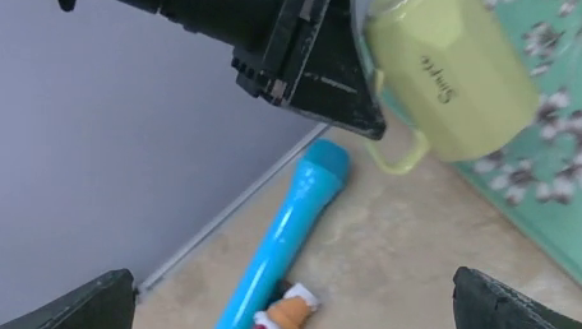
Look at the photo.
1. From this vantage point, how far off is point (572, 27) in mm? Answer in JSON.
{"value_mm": 499}
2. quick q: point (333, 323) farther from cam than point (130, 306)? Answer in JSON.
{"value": true}
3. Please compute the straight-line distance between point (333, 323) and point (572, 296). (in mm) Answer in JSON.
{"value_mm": 189}
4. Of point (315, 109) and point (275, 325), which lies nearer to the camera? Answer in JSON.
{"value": "point (315, 109)"}
